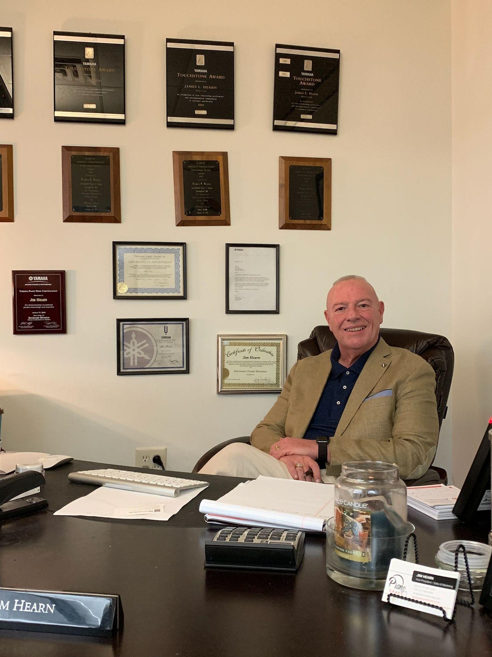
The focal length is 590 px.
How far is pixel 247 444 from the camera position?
223 centimetres

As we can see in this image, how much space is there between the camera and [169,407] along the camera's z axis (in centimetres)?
294

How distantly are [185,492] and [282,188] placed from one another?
6.47ft

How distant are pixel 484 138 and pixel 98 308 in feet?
6.64

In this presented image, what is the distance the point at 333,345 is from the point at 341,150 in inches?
42.0

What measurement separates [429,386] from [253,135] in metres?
1.55

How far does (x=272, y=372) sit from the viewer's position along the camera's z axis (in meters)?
3.01

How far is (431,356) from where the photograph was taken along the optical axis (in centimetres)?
243

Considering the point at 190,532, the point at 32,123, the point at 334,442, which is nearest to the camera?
the point at 190,532

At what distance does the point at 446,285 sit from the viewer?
315cm

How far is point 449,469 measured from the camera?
3119mm

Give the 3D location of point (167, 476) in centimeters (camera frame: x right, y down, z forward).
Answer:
(-20, 38, 154)

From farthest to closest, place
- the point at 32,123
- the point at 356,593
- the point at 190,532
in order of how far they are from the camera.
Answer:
the point at 32,123 → the point at 190,532 → the point at 356,593

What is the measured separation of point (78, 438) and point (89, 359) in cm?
39

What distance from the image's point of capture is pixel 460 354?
3.04m

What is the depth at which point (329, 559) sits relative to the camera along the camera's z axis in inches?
37.3

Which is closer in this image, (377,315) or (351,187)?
(377,315)

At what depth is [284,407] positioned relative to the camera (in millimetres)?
2523

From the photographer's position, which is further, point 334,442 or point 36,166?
point 36,166

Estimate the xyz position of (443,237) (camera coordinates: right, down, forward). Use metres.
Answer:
(1.05, -0.48, 3.15)

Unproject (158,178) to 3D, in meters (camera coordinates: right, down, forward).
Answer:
(-0.43, -0.74, 2.91)

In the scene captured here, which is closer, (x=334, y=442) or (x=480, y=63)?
(x=334, y=442)

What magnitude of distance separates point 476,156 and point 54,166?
2.05 meters
